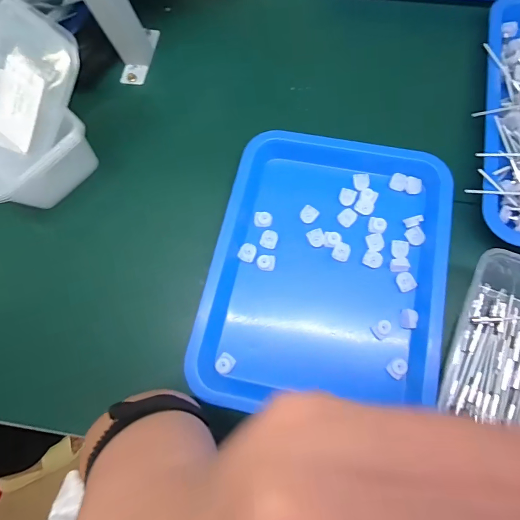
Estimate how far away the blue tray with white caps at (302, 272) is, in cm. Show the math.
Edge pixels: (258, 135), (258, 410)
Real span ≈ 28.3 cm
Span in the image = 410 - 135 = 275 px
Focal length ≈ 360 px
Distance = focal length × real span / span in the image = 360 × 28.3 / 275 = 37.0 cm
